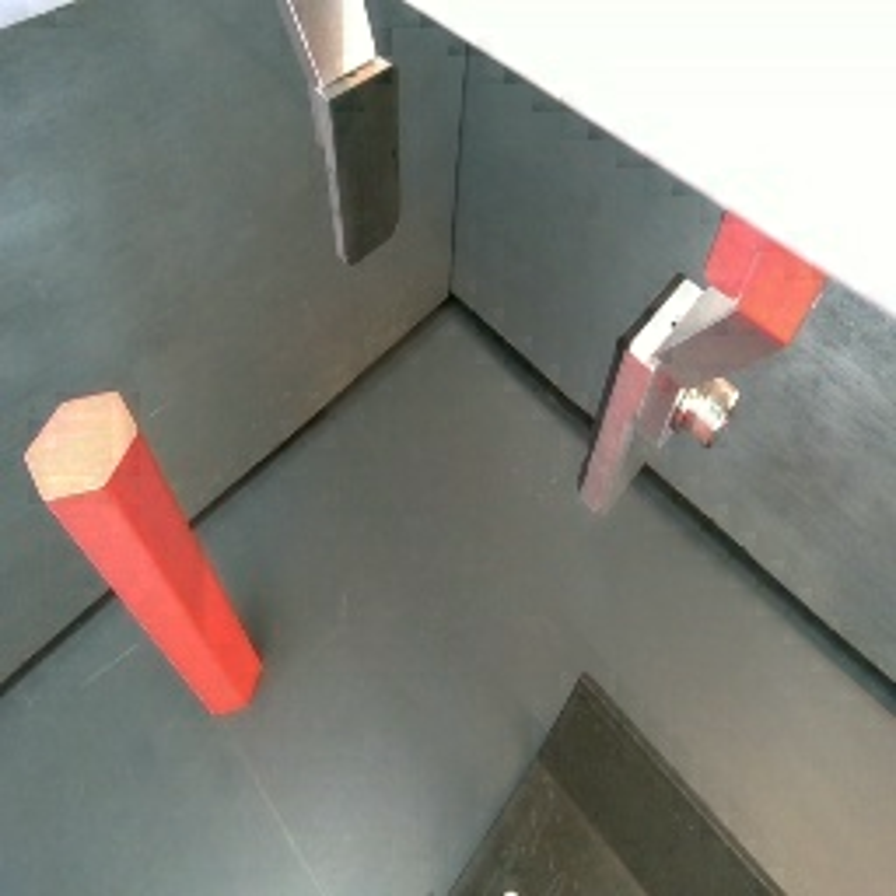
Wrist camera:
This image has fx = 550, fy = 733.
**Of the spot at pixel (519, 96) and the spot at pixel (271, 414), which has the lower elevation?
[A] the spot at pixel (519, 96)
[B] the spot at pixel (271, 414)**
B

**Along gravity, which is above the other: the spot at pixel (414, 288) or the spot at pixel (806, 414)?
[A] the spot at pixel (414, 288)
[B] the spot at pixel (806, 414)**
B

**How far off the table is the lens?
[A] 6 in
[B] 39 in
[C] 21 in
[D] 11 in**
D

